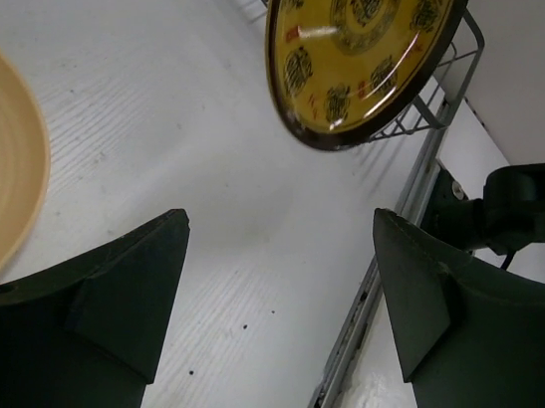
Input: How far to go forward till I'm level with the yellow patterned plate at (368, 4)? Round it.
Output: Approx. 11cm.
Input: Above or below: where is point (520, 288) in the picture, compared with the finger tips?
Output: Below.
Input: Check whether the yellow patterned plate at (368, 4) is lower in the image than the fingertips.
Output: No.
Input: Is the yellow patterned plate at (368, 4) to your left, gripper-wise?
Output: no
